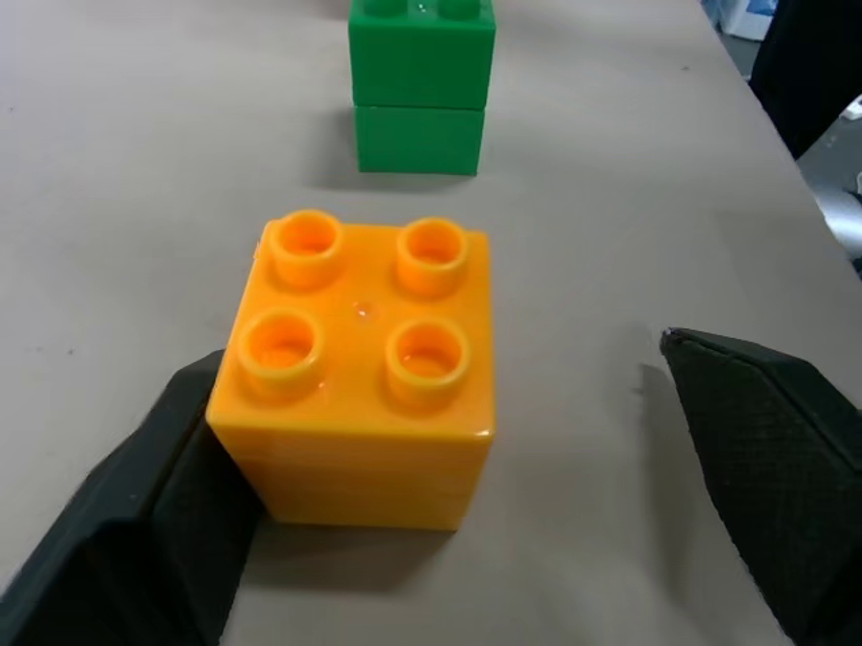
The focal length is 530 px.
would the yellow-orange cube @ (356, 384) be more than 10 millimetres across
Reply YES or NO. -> YES
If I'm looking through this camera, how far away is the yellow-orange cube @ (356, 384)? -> From where the picture was taken, the yellow-orange cube @ (356, 384) is about 63 millimetres away.
